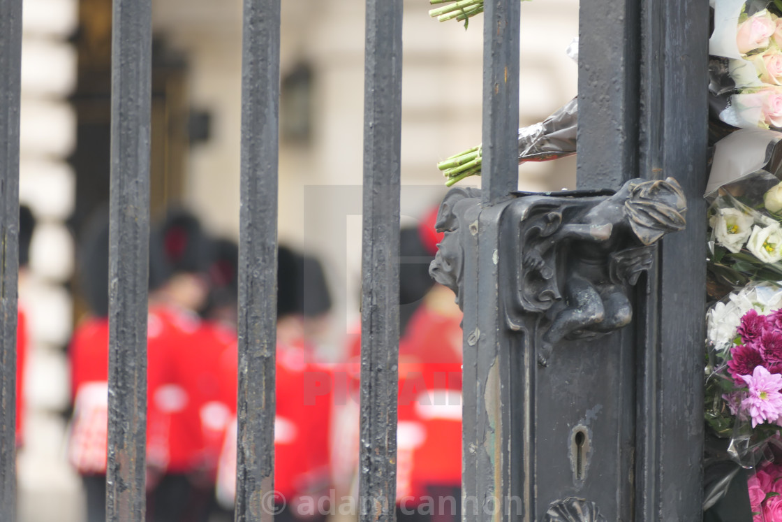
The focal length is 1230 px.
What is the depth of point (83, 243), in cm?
493.5
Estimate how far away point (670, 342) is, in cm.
196.2
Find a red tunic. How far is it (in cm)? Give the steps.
Position in the image: (422, 403)
Edge pixels: (415, 504), (427, 301)
Span in the image = √((427 - 415)² + (504 - 301)²) = 203 px
Real span ≈ 68.5 cm
Depth = focal length · real span / span in the image = 1230 · 68.5 / 203 = 415.0 cm
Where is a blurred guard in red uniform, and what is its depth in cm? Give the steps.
Position in the image: (23, 318)
Edge pixels: (18, 444), (25, 207)
Span in the image = √((25 - 18)² + (444 - 207)²) = 237 px
Real span ≈ 89.7 cm
Depth = focal length · real span / span in the image = 1230 · 89.7 / 237 = 465.5 cm
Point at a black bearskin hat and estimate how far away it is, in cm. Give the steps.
Position in the image: (96, 262)
Edge pixels: (95, 314), (98, 208)
Span in the image = √((98 - 95)² + (314 - 208)²) = 106 px
Real span ≈ 42.6 cm
Depth = focal length · real span / span in the image = 1230 · 42.6 / 106 = 494.3 cm
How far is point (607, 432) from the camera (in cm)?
193.8
